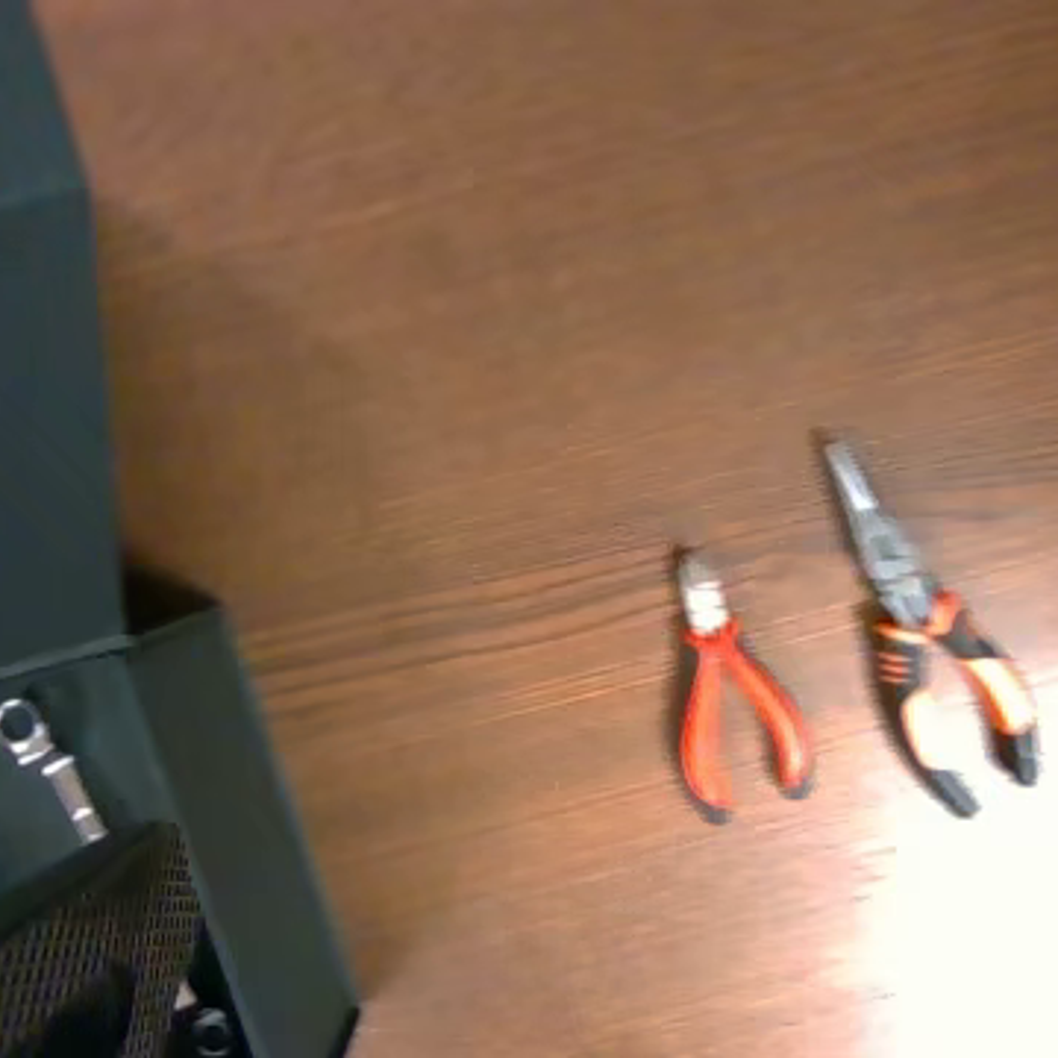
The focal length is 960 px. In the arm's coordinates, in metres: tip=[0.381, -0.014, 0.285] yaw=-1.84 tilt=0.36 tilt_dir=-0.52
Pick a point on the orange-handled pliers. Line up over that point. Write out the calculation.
Orange-handled pliers: pixel (715, 648)
Where the gripper would land: (589, 556)
Offset right in the picture: about 0.050 m
Offset up in the picture: about -0.036 m
Picture right, in the arm's axes = (cos(yaw), sin(yaw)) = (cos(-1.84), sin(-1.84)) = (-0.266, -0.964)
Picture up, in the arm's axes = (-sin(yaw), cos(yaw)) = (0.964, -0.266)
Move = offset right * picture right + offset up * picture up = 0.050 * (-0.266, -0.964) + (-0.036) * (0.964, -0.266) = (-0.048, -0.039) m
New position = tip + move = (0.381, -0.014) + (-0.048, -0.039) = (0.333, -0.053) m
Distance to move = sqrt((-0.048)^2 + (-0.039)^2) = 0.062 m
Lined up to begin with (within 0.02 m)? 0.062 >= 0.02, so no
